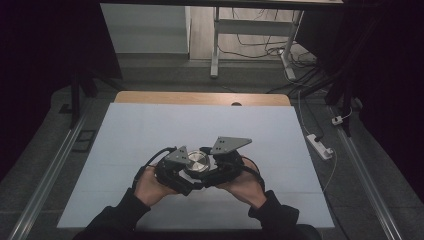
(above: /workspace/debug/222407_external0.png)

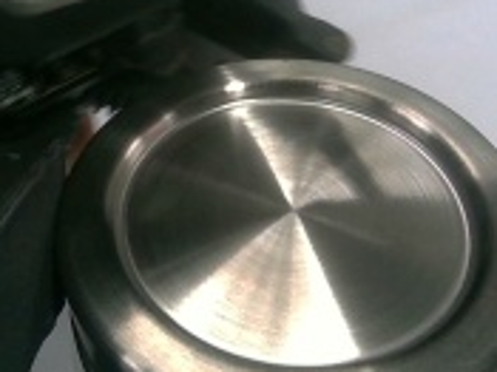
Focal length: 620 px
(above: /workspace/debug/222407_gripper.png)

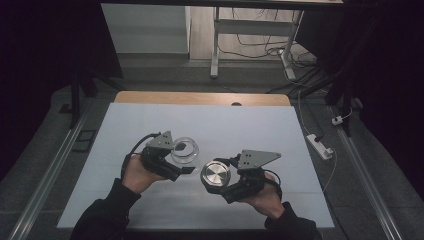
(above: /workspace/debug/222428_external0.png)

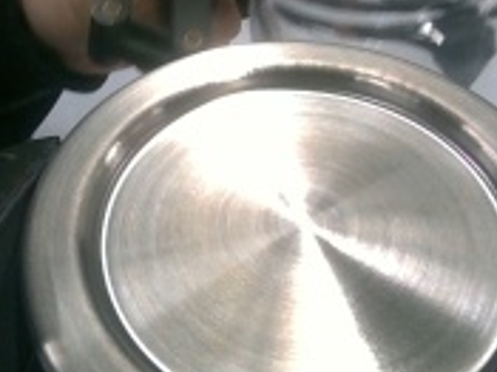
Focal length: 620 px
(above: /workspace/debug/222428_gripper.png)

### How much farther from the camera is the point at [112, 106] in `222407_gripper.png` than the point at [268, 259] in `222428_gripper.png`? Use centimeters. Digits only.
5.5

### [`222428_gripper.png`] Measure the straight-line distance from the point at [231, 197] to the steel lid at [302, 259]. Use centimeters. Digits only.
1.2

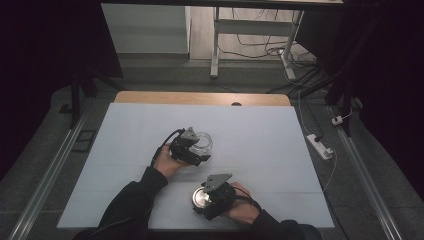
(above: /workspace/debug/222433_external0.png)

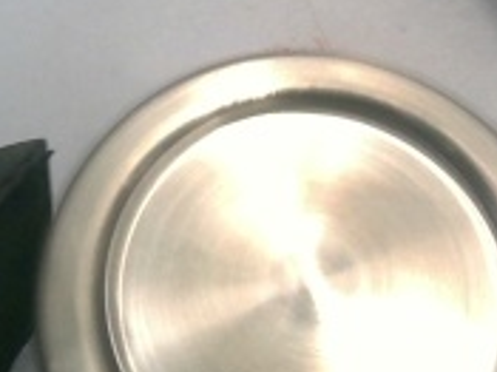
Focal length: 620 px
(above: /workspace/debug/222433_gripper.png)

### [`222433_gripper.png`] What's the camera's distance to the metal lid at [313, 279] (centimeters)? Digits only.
7.4

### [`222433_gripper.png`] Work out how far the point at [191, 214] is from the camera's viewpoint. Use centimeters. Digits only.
7.9

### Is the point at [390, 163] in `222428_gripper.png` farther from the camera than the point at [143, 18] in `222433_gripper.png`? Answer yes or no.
No.

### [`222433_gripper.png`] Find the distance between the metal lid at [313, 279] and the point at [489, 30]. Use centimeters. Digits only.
7.9

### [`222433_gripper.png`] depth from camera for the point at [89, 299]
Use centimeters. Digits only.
7.2

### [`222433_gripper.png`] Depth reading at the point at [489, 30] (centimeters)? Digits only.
12.5

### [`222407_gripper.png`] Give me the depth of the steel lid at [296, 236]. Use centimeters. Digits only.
8.3

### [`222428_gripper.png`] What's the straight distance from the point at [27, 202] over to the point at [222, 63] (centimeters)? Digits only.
3.4

